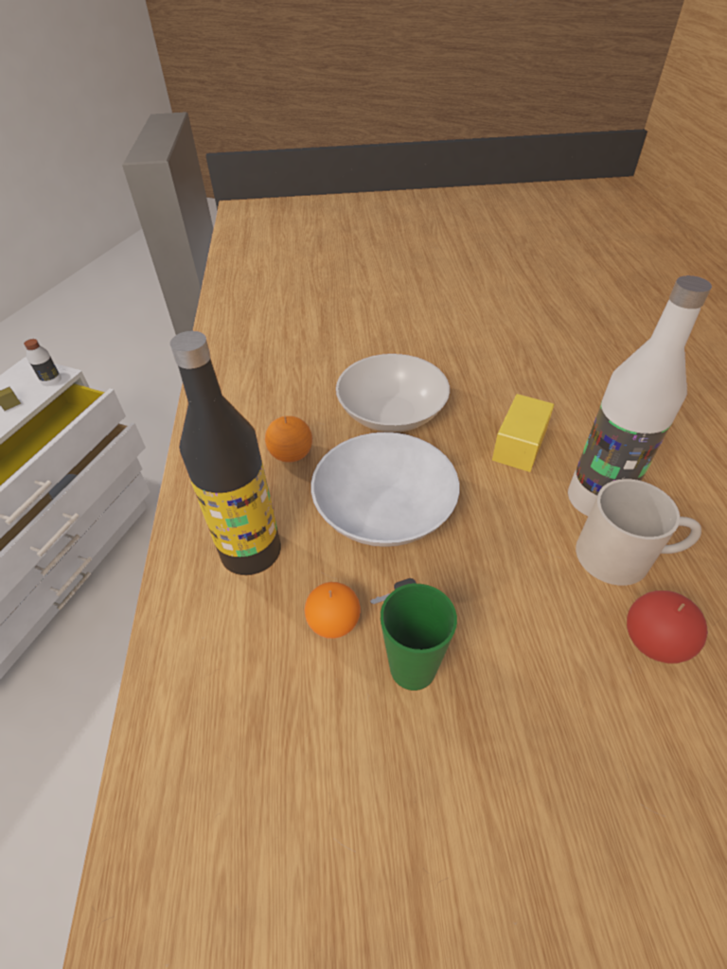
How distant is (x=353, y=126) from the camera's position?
2.843m

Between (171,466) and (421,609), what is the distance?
0.434 meters

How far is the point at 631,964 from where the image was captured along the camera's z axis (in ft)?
1.385

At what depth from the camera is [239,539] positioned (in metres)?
0.609

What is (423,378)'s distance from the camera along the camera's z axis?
864 mm

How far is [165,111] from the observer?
3.110 m

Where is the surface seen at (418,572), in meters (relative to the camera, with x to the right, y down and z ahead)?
(0.066, 0.104, 0.661)

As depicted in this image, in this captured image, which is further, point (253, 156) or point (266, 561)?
point (253, 156)

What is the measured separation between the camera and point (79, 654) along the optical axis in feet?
4.757

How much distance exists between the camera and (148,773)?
0.519m

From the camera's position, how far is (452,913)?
1.460 ft

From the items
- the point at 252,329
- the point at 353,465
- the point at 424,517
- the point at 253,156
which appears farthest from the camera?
the point at 253,156

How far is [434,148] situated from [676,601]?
1.261 metres

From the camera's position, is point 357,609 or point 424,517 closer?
point 357,609

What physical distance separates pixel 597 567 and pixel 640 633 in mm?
99

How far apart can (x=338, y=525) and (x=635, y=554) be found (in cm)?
33.5

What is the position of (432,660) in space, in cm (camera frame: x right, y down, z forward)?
(6.2, 15.7, 49.7)
